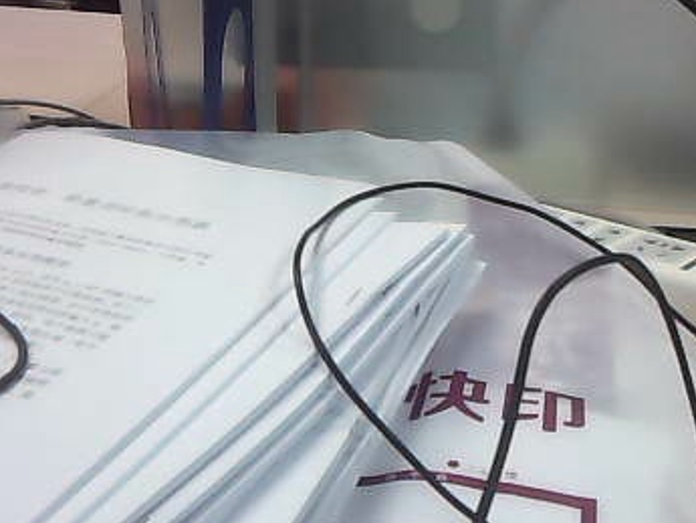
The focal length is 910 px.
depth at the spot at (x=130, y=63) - 645 mm
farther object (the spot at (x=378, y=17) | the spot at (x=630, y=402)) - The spot at (x=378, y=17)
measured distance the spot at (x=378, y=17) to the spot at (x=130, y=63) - 169 mm
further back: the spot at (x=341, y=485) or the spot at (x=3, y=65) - The spot at (x=3, y=65)
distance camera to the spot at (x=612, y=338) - 406 mm
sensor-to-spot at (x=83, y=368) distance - 299 mm
